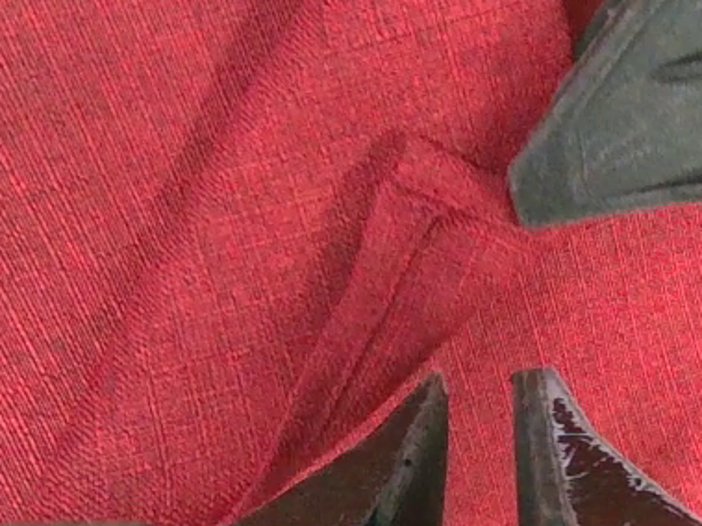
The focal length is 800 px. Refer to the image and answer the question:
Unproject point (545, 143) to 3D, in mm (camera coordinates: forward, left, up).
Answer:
(135, -34, 21)

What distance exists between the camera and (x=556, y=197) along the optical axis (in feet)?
0.457

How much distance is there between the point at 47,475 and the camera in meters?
0.175

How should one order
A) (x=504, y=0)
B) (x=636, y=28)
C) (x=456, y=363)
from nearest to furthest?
(x=636, y=28)
(x=504, y=0)
(x=456, y=363)

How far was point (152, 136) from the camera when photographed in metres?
0.165

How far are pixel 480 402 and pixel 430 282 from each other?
3.2 centimetres

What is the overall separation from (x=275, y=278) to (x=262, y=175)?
2.2 centimetres

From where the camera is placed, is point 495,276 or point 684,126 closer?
point 684,126

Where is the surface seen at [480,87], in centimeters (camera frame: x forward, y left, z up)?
(16.5, -2.7, 3.7)

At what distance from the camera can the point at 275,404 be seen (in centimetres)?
17.9

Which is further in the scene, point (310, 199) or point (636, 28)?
point (310, 199)

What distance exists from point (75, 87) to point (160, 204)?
2.6 cm

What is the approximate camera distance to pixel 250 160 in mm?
168

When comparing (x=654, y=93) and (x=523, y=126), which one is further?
(x=523, y=126)

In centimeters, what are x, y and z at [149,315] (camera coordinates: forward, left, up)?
(17.1, 3.9, -1.0)

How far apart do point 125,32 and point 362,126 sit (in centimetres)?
4.7

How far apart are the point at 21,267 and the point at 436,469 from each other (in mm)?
90

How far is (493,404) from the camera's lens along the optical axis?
0.183m

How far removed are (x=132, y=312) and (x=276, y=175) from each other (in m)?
0.039

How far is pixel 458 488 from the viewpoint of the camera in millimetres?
185

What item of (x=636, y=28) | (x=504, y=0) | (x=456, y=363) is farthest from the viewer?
(x=456, y=363)

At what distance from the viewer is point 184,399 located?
0.176 metres

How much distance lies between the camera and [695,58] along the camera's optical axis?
0.400 ft
